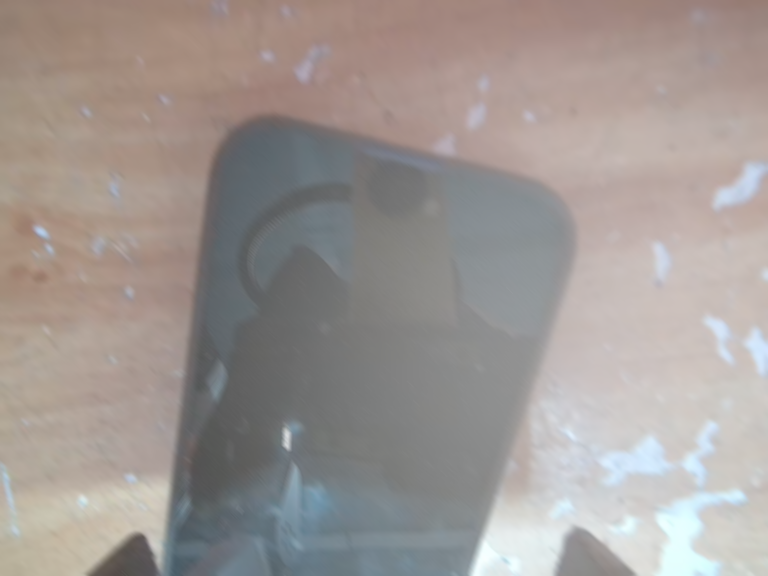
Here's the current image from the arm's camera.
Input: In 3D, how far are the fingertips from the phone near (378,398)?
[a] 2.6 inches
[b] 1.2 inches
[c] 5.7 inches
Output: b
